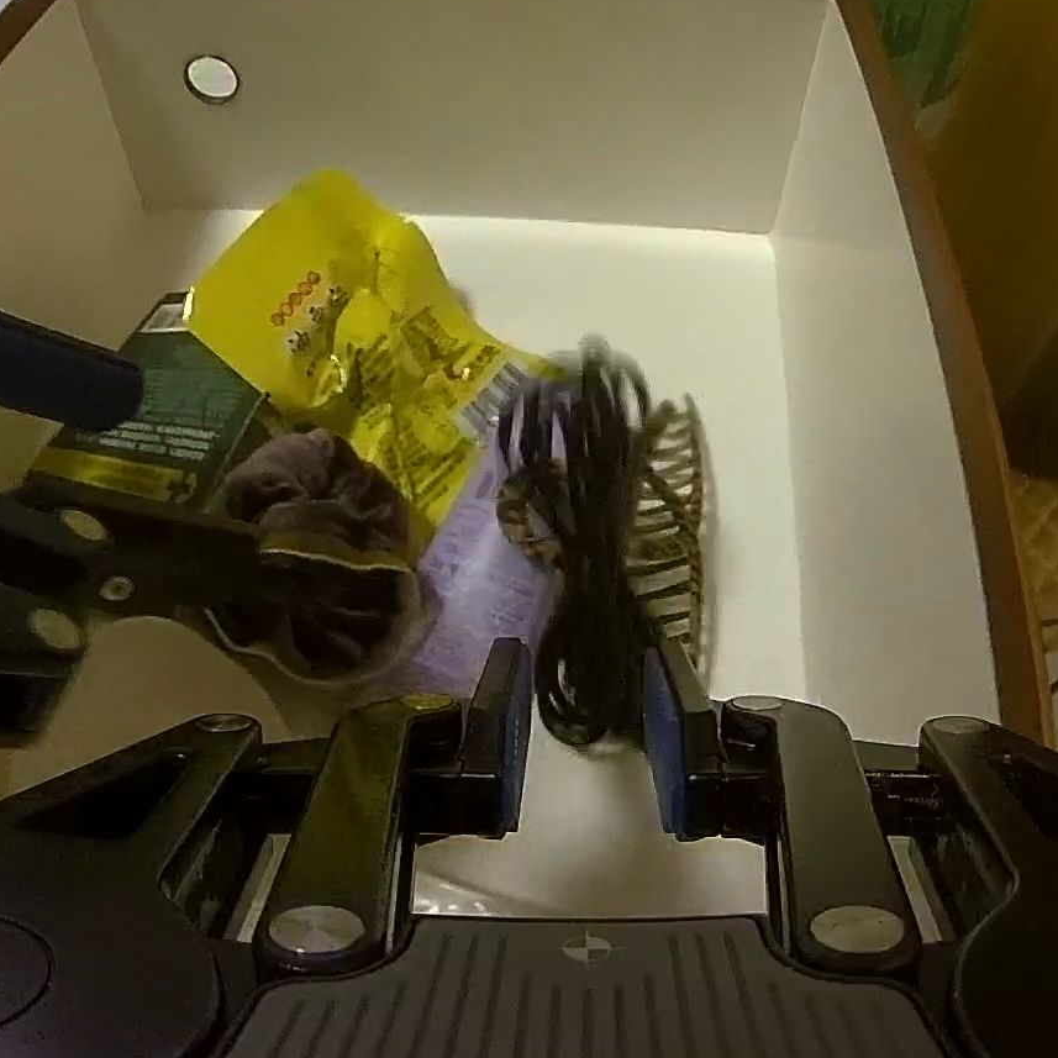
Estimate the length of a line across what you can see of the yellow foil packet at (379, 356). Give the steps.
Real size: about 8.5 cm
Opposite edges: (248, 229), (476, 451)
Size in pixels = sqrt((476 - 248)^2 + (451 - 229)^2) = 318 px
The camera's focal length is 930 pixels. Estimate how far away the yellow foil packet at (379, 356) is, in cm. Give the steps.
Distance from the camera = focal length * real size / size in pixels = 930 * 8.5 / 318 = 24.9 cm
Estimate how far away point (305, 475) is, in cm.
20.3
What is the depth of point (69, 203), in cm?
24.6
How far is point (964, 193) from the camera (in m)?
0.532
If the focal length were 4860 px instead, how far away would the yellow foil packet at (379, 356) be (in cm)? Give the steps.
Distance from the camera = focal length * real size / size in pixels = 4860 * 8.5 / 318 = 129.9 cm
